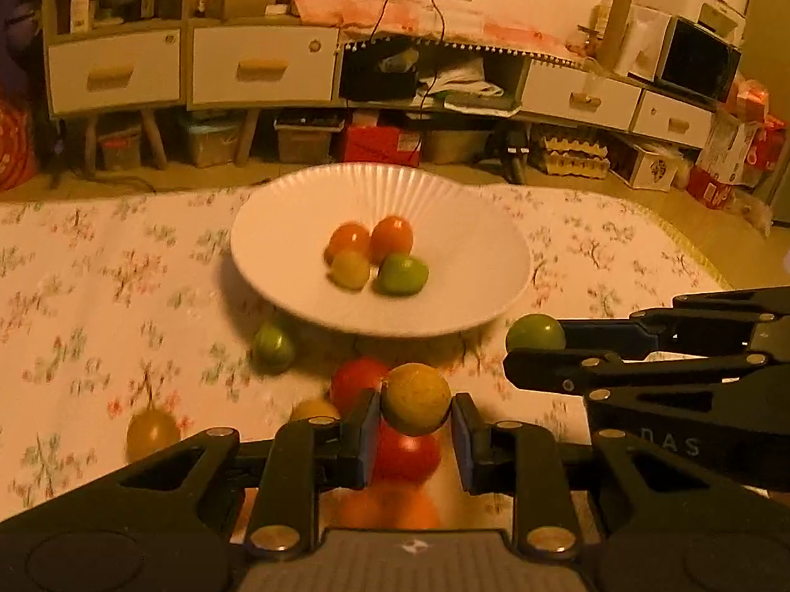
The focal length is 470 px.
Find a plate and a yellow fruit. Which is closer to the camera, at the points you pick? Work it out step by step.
Plate: at (491, 297), depth ~ 29.7 cm
Yellow fruit: at (414, 398), depth ~ 14.4 cm
Depths: 14.4 < 29.7
Answer: yellow fruit
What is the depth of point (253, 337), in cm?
27.8
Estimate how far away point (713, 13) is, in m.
1.16
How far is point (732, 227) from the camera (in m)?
1.56
